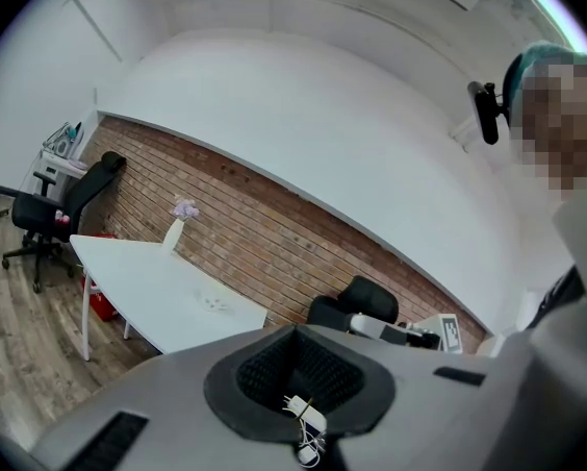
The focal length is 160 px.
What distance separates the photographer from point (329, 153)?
0.885 meters

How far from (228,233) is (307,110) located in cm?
96.4

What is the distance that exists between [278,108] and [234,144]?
39.0cm

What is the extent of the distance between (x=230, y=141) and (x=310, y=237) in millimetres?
774

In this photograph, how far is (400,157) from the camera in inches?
36.54

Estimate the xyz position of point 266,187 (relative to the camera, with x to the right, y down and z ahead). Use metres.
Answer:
(-0.170, -0.313, 0.990)

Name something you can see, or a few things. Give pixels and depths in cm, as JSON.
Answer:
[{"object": "cup", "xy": [211, 301], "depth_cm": 54.3}]

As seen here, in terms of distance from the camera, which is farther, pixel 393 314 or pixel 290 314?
pixel 290 314

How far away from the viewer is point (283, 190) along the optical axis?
0.994 m

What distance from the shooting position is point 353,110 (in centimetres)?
94.9

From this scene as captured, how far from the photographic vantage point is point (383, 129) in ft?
3.111

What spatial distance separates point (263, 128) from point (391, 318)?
133.8cm

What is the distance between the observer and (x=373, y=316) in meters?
0.745

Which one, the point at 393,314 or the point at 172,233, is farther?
the point at 172,233

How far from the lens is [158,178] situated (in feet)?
3.160

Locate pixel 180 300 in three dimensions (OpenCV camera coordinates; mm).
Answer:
(-446, 250, 511)

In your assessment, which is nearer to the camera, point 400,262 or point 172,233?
point 172,233

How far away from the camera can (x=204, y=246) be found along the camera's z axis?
91.7 centimetres
